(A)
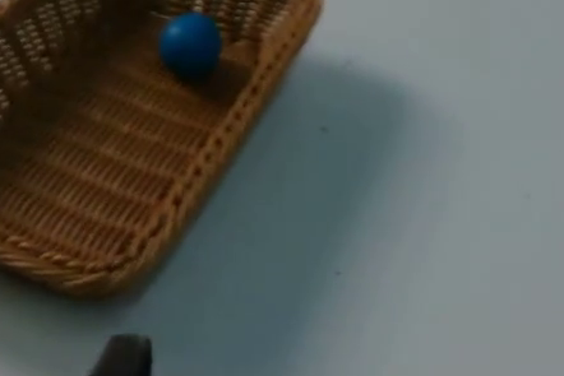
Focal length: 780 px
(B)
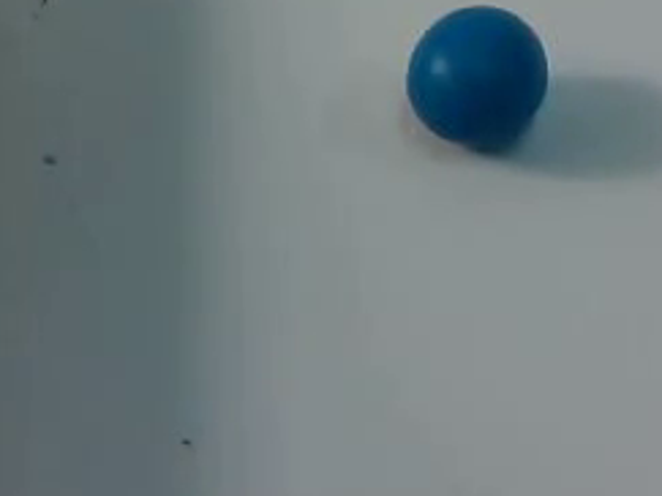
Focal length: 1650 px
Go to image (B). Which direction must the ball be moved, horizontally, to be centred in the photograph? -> Left
